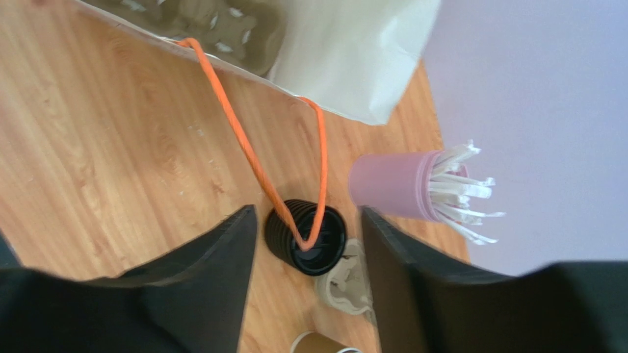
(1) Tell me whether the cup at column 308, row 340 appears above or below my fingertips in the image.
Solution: below
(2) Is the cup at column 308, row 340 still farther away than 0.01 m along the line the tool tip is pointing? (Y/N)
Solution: Y
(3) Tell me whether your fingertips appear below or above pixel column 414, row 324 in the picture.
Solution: above
